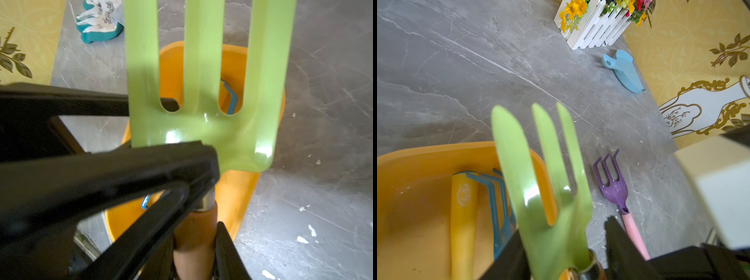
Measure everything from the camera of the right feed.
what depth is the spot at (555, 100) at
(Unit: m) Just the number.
0.313
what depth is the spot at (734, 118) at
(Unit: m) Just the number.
0.441
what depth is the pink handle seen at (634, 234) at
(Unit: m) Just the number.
0.278
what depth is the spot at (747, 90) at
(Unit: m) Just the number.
0.410
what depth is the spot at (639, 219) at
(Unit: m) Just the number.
0.318
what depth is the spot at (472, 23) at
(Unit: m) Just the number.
0.278
